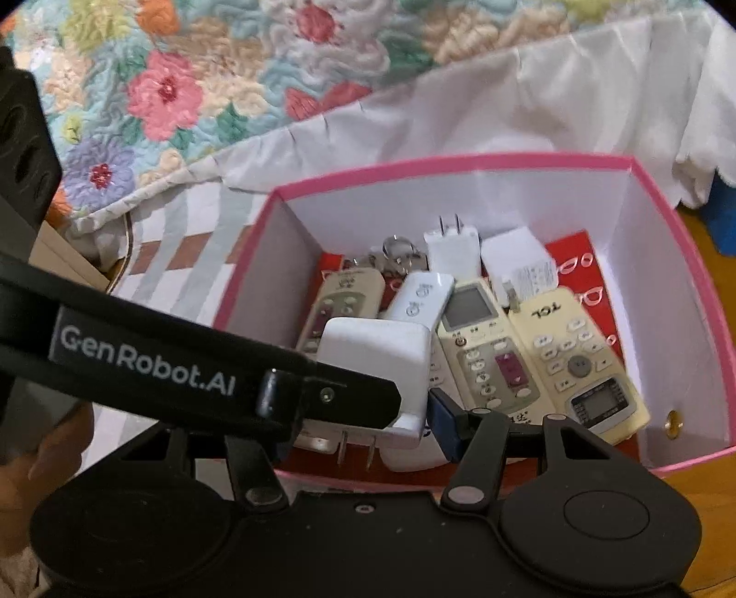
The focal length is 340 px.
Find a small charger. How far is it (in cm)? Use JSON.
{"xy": [453, 250], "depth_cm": 25.6}
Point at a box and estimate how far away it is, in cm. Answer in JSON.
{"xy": [647, 229], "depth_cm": 17.0}
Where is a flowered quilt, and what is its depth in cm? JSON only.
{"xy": [146, 88], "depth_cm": 35.2}
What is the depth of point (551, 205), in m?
0.23
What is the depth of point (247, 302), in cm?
22.1
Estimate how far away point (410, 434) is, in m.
0.12
